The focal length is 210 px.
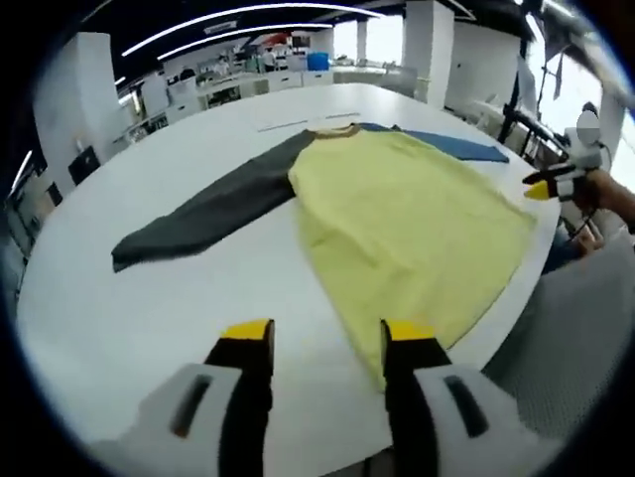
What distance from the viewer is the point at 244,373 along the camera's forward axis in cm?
6.2

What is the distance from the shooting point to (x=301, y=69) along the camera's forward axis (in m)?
2.052

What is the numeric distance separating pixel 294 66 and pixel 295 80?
0.560 metres

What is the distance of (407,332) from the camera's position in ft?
0.306

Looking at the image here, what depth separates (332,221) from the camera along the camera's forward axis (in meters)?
0.235

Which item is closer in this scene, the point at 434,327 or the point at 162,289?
the point at 434,327

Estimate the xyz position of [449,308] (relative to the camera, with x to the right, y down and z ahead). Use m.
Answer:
(0.116, 0.069, 0.162)

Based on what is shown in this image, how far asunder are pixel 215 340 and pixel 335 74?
2.977 m

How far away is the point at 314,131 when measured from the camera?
0.410 meters

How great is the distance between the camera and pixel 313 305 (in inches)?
6.86

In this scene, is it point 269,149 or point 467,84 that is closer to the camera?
point 269,149

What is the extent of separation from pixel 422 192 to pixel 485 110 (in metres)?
2.172

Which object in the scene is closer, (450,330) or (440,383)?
(440,383)

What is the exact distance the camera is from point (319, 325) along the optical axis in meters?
0.162

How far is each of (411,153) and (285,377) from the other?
1.276 feet

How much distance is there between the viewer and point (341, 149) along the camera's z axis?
354 mm

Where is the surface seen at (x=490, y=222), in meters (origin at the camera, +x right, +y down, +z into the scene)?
(0.240, -0.019, 0.235)
